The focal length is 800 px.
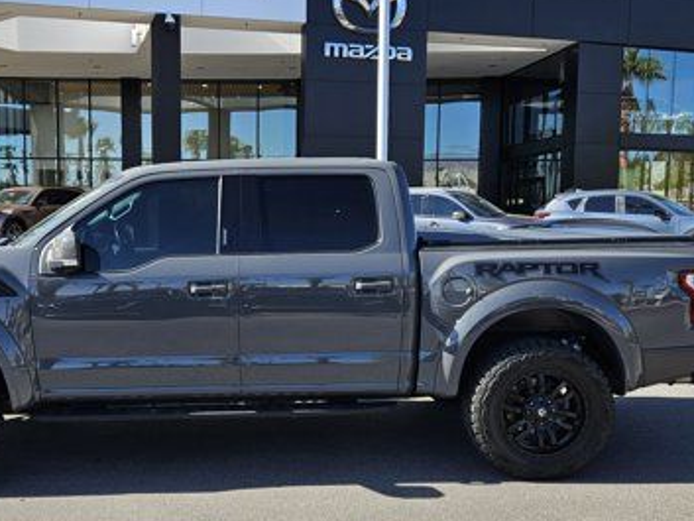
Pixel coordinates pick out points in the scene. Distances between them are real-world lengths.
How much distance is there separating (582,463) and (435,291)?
1375mm

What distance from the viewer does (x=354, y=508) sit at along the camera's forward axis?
450 cm

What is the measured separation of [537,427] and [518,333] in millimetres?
595

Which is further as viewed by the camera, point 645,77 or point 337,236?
point 645,77

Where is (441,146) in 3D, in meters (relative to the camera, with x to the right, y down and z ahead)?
(3.80, -4.69, 33.62)

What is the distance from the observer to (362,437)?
5.84m

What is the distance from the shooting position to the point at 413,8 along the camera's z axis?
23.1m

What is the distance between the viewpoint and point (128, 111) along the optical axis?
30.5 meters

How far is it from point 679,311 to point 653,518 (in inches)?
52.4

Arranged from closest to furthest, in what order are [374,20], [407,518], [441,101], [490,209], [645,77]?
[407,518]
[490,209]
[374,20]
[645,77]
[441,101]

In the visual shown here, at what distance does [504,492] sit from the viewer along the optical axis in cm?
484

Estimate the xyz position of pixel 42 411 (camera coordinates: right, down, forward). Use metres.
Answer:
(-1.84, 0.92, 4.66)

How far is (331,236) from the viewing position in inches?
195

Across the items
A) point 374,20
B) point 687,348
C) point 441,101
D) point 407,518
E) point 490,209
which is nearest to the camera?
point 407,518

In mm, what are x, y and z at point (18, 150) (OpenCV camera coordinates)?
(-13101, -4409, 30730)

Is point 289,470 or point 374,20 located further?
point 374,20

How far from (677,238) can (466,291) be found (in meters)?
1.55

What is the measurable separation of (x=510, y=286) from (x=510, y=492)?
4.00 ft

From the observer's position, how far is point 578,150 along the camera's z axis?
26217 millimetres

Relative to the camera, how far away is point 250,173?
16.4 feet

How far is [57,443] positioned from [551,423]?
336 centimetres

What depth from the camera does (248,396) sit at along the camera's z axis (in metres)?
4.86
